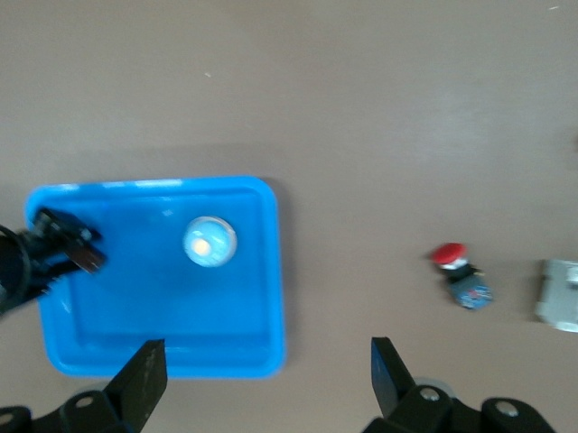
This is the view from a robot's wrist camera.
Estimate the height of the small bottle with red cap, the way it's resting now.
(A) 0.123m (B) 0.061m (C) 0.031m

C

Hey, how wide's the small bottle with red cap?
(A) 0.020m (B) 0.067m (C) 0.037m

C

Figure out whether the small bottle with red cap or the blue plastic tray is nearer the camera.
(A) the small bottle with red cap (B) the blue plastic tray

A

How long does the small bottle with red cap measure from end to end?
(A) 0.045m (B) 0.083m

B

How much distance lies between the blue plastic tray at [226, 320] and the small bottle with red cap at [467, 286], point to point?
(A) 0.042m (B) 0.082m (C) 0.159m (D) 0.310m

D

